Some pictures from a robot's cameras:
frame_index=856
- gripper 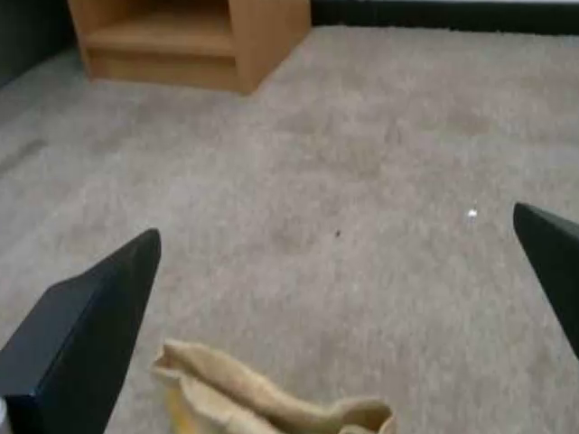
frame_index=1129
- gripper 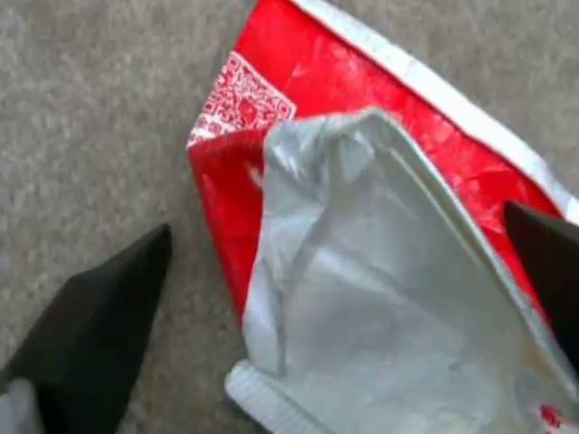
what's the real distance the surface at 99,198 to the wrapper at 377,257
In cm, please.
7.8 centimeters

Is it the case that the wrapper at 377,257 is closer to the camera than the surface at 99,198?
yes

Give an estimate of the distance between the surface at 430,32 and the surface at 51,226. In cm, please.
14.1 centimeters

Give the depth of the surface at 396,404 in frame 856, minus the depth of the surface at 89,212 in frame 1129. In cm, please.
23.3 centimeters

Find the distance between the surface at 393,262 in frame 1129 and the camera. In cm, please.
10.5 centimeters

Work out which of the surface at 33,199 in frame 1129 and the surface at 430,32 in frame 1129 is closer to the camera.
the surface at 33,199 in frame 1129

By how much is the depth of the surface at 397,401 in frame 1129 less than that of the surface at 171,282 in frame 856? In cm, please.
37.3 centimeters

